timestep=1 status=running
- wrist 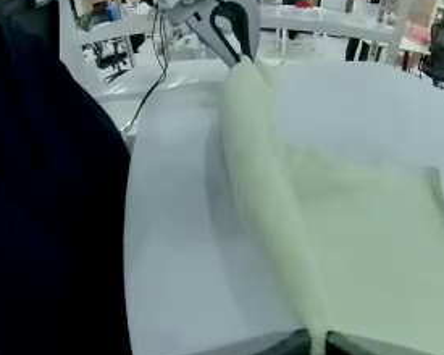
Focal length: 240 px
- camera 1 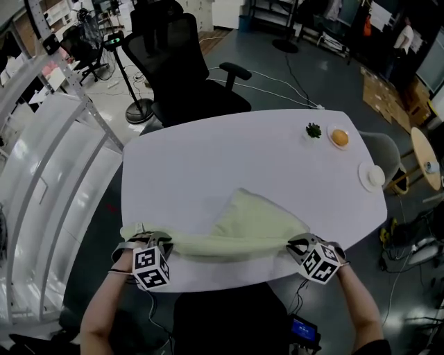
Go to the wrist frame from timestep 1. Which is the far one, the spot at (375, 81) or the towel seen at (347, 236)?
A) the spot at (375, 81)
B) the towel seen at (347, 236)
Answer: A
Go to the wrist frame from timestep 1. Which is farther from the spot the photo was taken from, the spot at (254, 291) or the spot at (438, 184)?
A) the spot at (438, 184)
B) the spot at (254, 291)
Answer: A
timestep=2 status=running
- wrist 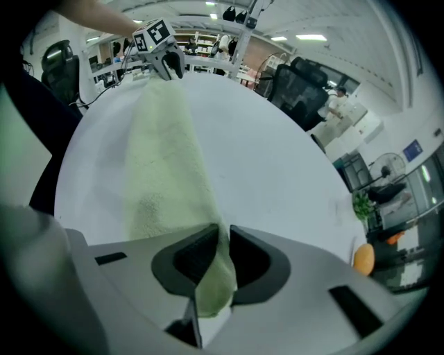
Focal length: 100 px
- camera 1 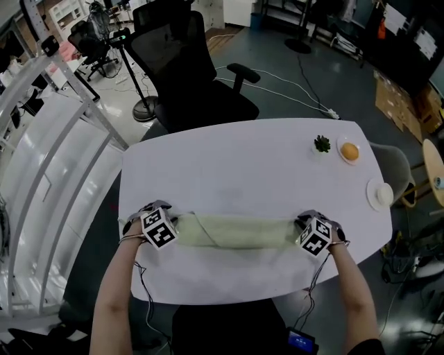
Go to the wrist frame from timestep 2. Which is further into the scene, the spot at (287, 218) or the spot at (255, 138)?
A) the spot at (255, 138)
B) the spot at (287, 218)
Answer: A
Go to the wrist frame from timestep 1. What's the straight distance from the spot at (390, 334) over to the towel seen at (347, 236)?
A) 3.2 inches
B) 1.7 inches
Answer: A
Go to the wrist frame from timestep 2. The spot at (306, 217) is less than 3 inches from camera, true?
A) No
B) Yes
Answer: A
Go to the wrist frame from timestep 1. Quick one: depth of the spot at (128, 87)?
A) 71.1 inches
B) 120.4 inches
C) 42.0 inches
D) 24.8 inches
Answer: A
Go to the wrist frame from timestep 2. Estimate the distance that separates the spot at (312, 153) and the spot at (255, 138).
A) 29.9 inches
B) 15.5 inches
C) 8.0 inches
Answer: C
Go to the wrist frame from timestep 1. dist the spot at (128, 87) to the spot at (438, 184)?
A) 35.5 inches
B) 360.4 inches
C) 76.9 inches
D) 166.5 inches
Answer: C
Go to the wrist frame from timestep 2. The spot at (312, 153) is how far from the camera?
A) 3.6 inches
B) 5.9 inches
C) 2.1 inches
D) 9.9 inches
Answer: D
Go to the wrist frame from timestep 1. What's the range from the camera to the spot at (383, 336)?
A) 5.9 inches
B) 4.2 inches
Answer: B
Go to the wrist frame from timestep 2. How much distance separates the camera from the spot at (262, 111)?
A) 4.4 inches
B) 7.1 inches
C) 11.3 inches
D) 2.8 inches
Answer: C
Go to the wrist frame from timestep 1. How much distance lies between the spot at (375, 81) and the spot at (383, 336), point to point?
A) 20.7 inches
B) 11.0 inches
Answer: A
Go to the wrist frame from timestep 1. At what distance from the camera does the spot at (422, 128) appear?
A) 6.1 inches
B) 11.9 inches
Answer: B
